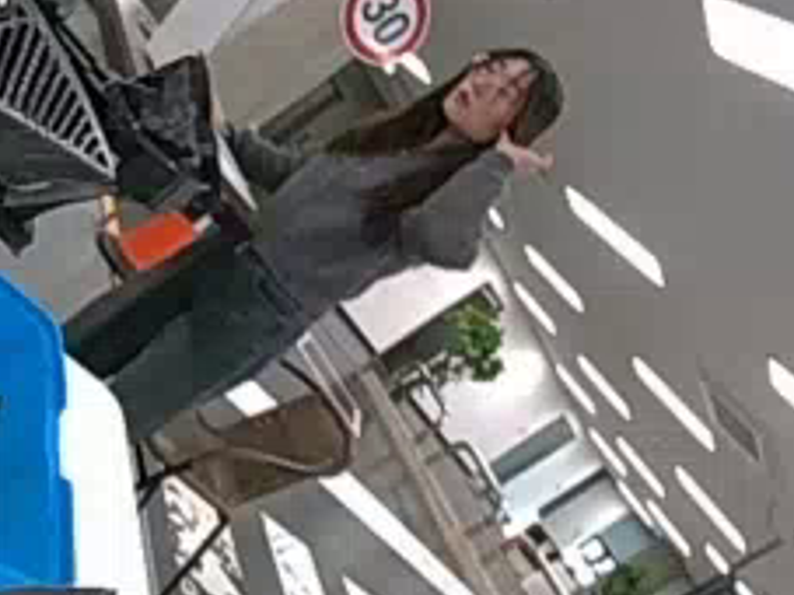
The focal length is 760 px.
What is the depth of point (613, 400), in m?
6.826
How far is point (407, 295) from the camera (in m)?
7.528
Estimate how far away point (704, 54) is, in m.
3.246
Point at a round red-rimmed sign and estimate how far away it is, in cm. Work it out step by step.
Pixel: (386, 1)
Edges: (341, 15), (428, 15)
Span in the image = 428 − 341 = 87 px
True span ≈ 43.6 cm
Depth = focal length × true span / span in the image = 760 × 43.6 / 87 = 380.9 cm
